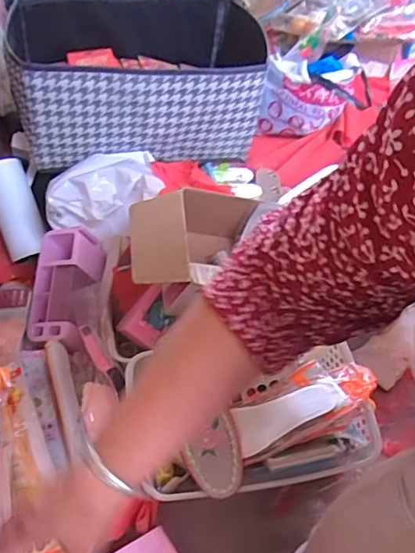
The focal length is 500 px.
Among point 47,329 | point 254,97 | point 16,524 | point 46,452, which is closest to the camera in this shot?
point 16,524

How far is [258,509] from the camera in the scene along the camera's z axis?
634 mm

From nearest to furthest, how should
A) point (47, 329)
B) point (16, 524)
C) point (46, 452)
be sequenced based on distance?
point (16, 524) → point (46, 452) → point (47, 329)

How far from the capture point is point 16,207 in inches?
38.64

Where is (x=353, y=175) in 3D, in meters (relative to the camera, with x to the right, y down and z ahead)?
(0.081, -0.056, 0.298)

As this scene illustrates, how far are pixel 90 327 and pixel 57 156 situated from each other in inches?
13.79

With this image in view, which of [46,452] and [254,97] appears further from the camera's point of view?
[254,97]

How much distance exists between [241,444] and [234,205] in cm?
34.4

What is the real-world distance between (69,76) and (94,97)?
0.050 metres

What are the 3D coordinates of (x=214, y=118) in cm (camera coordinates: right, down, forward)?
(0.7, -27.3, 91.1)

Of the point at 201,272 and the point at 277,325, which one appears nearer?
the point at 277,325

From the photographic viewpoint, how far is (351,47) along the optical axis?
52.33 inches

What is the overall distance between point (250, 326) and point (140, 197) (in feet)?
1.645

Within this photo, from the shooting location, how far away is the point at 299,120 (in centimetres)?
122.4

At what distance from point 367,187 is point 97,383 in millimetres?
530

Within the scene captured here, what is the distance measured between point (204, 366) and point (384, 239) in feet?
0.560

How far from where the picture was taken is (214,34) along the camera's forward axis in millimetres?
1128

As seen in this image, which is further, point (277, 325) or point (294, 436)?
point (294, 436)

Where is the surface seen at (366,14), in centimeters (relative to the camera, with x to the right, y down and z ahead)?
(39.4, -65.7, 137.4)

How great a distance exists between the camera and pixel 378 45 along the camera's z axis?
132.4cm

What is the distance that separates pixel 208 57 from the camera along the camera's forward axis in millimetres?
1160

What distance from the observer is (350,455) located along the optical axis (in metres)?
0.615

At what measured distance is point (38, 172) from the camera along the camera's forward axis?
0.955 meters
